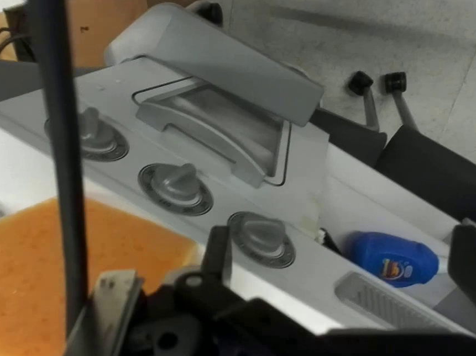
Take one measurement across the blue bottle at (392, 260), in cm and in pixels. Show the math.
Real size ≈ 11.9 cm
Edge pixels: (344, 247), (436, 272)
Size in the image = sqrt((436 - 344)^2 + (272 - 247)^2) = 95 px
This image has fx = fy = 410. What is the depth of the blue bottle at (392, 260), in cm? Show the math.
Distance from the camera = focal length * real size / size in the image = 410 * 11.9 / 95 = 51.4 cm
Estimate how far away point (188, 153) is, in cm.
35.3
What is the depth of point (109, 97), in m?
0.366
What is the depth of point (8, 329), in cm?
18.0
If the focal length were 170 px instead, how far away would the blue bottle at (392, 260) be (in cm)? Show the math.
Distance from the camera = focal length * real size / size in the image = 170 * 11.9 / 95 = 21.3 cm
